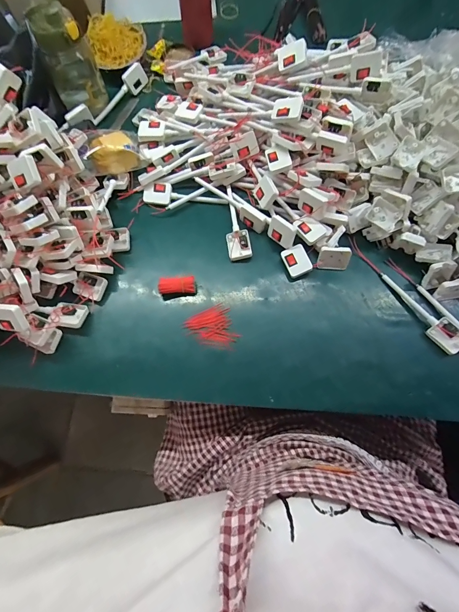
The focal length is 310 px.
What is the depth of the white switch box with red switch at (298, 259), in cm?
51.4
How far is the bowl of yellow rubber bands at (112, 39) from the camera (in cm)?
63.2
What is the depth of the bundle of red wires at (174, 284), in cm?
50.2
